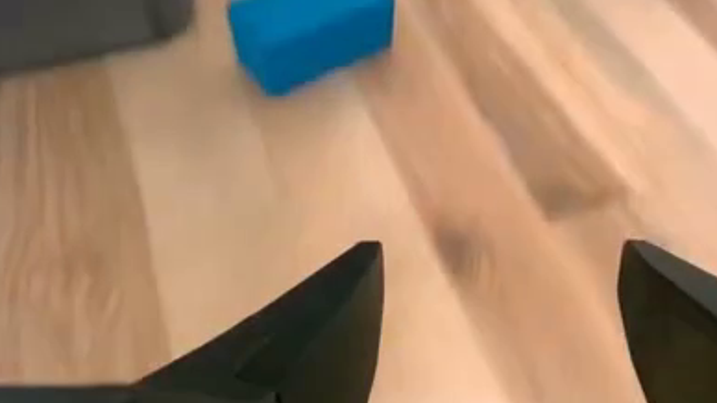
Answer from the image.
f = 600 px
Query: lateral/vertical alignment correction for the blue block at pixel x=313, y=23
Round it.
Result: left 6 centimetres / up 3 centimetres
Query: Report the distance the blue block at pixel x=313, y=23 lies ahead of the fingertips along the gripper's heading. Round it.
Result: approximately 14 centimetres
